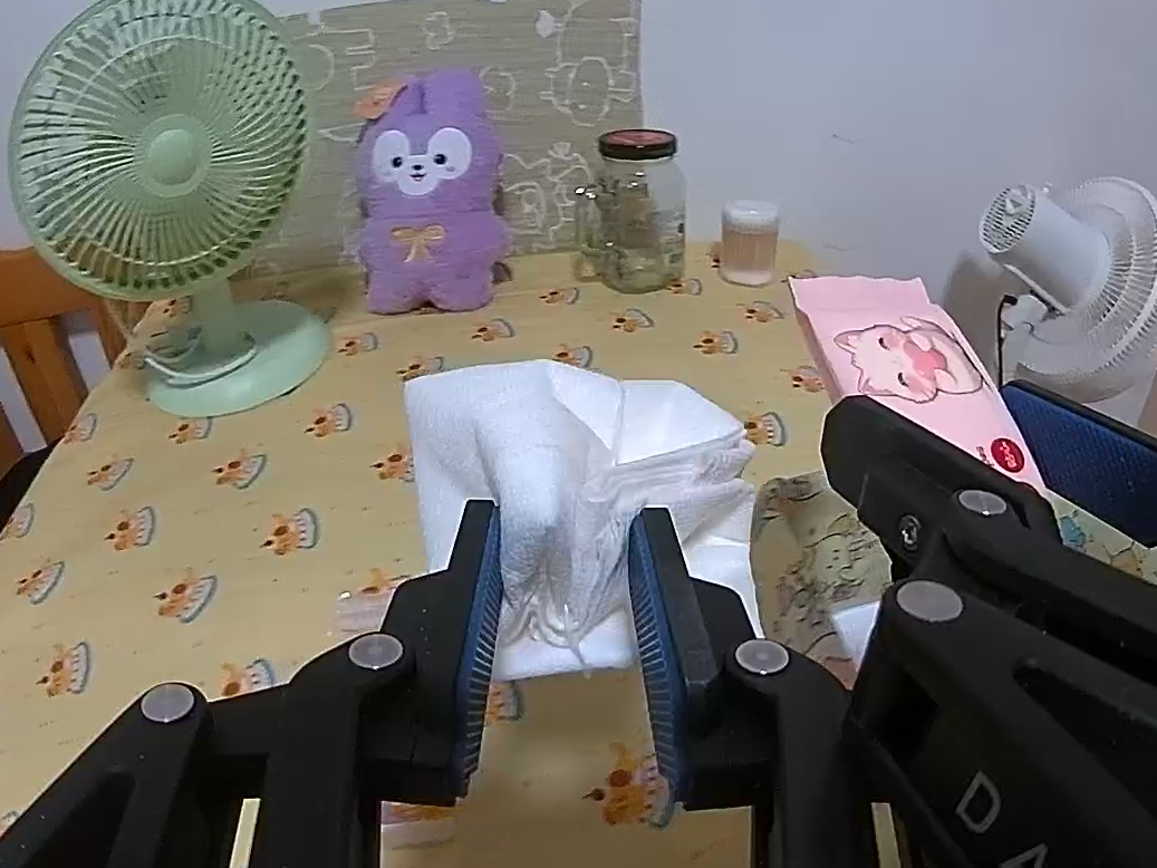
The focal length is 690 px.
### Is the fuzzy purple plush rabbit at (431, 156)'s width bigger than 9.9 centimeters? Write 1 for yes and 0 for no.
1

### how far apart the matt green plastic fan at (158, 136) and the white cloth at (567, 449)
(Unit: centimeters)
Roughly 35.8 centimeters.

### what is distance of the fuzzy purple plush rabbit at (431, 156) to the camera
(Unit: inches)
I'd say 23.0 inches.

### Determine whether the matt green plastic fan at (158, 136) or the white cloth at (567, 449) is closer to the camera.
The white cloth, it seems.

